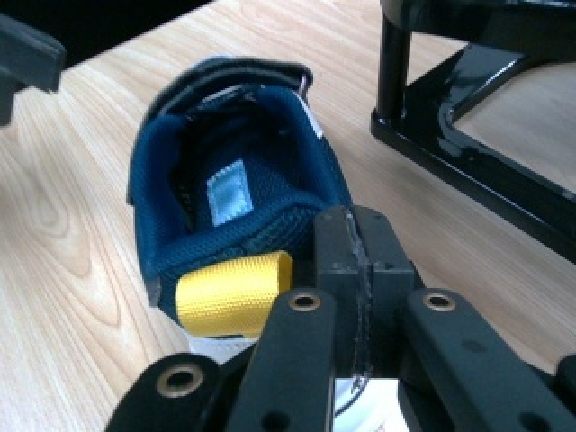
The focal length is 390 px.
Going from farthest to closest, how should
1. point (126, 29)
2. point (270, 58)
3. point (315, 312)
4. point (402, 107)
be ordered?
point (126, 29) > point (270, 58) > point (402, 107) > point (315, 312)

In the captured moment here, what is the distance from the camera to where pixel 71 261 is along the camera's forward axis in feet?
0.740

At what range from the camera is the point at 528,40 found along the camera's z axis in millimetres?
132

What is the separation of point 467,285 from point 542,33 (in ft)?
0.360

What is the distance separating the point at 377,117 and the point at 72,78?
0.268 m

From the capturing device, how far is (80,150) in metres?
0.285

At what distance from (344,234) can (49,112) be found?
1.031ft

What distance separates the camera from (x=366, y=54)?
307mm

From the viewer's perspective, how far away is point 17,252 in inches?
9.28

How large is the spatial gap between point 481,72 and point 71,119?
0.992 feet

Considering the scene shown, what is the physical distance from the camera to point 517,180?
0.198 metres

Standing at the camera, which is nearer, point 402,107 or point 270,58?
point 402,107

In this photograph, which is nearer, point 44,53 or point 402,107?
point 44,53

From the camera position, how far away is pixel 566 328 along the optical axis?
0.162 meters

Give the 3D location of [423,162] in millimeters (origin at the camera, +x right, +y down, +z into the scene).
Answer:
(80, -31, 225)

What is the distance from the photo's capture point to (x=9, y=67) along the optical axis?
0.188 meters

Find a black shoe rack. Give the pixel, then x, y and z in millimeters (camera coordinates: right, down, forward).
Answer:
(544,197), at (130, -10, 189)

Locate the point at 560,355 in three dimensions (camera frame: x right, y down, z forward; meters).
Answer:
(0.115, 0.059, 0.156)
